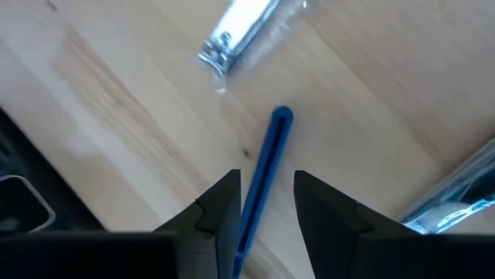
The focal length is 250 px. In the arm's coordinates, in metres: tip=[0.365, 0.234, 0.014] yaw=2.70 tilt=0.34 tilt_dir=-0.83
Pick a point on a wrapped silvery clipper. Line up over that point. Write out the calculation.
Wrapped silvery clipper: pixel (235, 35)
Where the gripper would land: (279, 166)
Offset right in the image ≈ -0.020 m
Offset up in the image ≈ 0.061 m
Image right, in the arm's axes = (cos(yaw), sin(yaw)) = (cos(2.70), sin(2.70)) = (-0.904, 0.427)
Image up, in the arm's axes = (-sin(yaw), cos(yaw)) = (-0.427, -0.904)
Move = offset right × image right + offset up × image up = -0.020 × (-0.904, 0.427) + 0.061 × (-0.427, -0.904) = (-0.008, -0.064) m
Target = tip + move = (0.365, 0.234) + (-0.008, -0.064) = (0.357, 0.170) m
Length of the move = √((-0.008)² + (-0.064)²) = 0.064 m
Lined up to begin with (within 0.02 m)? 0.064 ≥ 0.02, so no
